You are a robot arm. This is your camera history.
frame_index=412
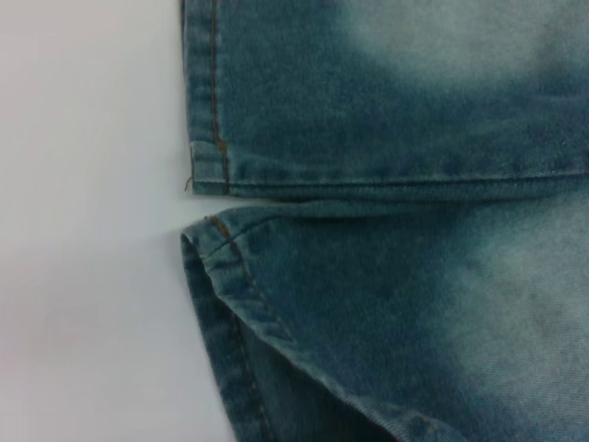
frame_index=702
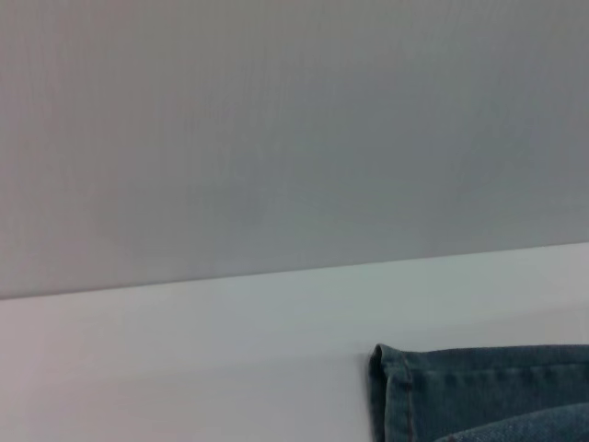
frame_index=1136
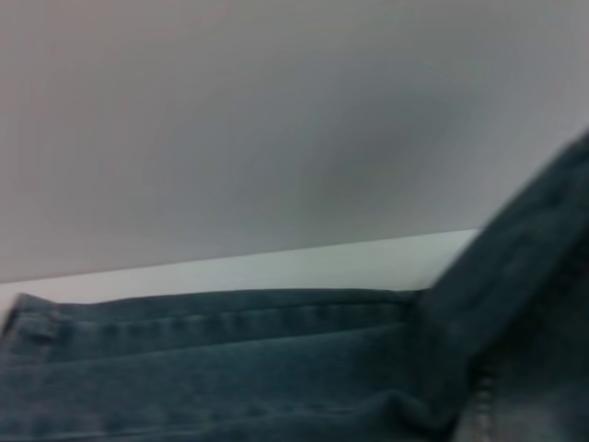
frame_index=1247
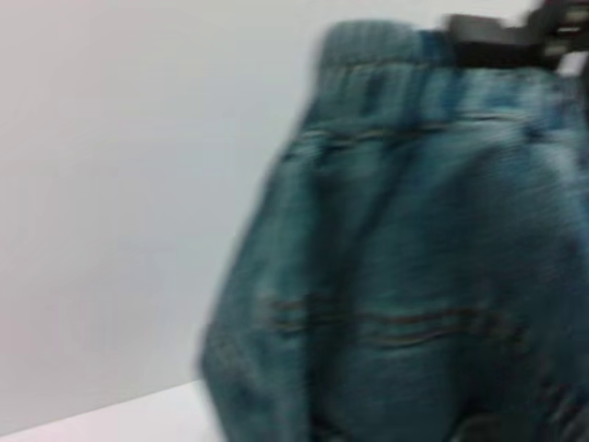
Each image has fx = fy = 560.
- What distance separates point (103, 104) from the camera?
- It's about 30.7 centimetres away.
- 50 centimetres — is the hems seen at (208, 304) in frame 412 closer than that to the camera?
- Yes.
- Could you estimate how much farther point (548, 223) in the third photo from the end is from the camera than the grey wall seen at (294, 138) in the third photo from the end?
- Approximately 12.6 centimetres.
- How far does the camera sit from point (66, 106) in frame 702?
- 30.0 centimetres.
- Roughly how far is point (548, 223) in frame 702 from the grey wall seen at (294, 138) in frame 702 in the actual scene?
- I get 25.4 centimetres.
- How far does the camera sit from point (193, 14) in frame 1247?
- 30.0 centimetres.
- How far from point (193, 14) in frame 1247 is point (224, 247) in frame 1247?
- About 16.1 centimetres apart.
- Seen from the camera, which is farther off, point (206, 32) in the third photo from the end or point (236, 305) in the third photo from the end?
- Point (236, 305) in the third photo from the end is further away.
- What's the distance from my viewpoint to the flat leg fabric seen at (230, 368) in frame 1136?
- 31.9 centimetres from the camera.
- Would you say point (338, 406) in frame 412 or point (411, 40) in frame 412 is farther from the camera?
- Point (411, 40) in frame 412 is more distant.
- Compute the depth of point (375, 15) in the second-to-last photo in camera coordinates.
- I'd estimate 30.5 centimetres.
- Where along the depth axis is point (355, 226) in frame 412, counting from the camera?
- Close to 26.2 centimetres.
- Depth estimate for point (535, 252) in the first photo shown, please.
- Close to 25.1 centimetres.
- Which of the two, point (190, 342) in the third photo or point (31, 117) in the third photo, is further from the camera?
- It would be point (190, 342) in the third photo.
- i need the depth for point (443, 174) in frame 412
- Maybe 25.3 centimetres.
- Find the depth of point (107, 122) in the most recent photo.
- Looks like 31.3 centimetres.
